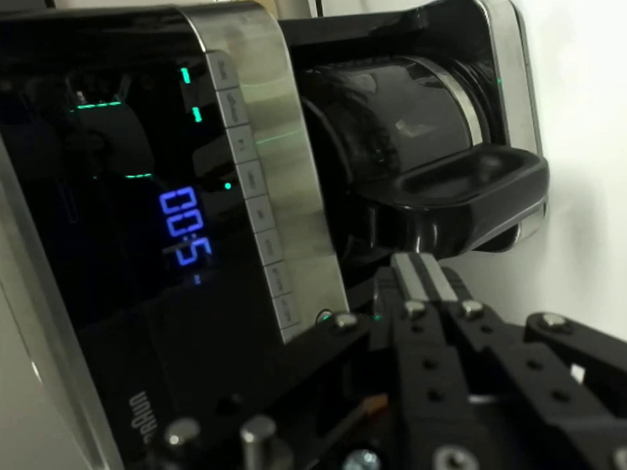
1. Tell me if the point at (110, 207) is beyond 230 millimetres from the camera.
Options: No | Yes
No
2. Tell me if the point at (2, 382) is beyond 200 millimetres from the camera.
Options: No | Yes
Yes
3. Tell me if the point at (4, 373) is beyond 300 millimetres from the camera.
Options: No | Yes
Yes
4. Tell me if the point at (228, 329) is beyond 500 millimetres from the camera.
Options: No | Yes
No
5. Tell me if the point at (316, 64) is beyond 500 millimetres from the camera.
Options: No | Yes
No
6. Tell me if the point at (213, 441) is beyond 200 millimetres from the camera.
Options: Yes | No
No
